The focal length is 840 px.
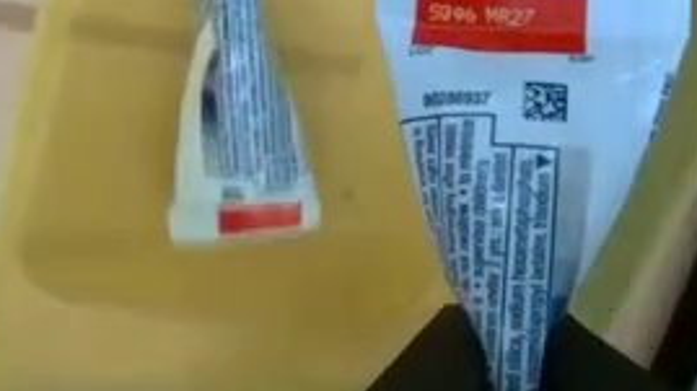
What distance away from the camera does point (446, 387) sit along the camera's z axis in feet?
0.259

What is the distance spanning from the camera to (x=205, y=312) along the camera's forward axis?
22.4 cm

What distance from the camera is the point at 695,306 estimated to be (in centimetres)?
25.3

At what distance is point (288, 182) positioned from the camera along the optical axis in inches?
7.43

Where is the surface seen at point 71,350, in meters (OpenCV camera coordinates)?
(-0.069, 0.039, 0.218)

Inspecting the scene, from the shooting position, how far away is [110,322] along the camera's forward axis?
21.8 centimetres

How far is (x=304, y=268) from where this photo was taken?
22.6 cm

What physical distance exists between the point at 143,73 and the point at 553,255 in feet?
0.429

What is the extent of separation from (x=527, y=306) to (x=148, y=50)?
13.0 cm

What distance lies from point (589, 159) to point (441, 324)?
0.085 ft

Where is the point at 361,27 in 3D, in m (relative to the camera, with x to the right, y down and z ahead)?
(0.004, -0.040, 0.202)

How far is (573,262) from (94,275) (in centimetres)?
15.1

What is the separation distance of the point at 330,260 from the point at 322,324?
21 millimetres

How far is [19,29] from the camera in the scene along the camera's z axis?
18.3 cm

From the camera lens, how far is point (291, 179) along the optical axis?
0.189m

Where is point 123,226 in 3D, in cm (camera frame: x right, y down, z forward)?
(-5.4, 0.8, 20.8)

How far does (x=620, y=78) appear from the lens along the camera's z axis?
0.293 feet
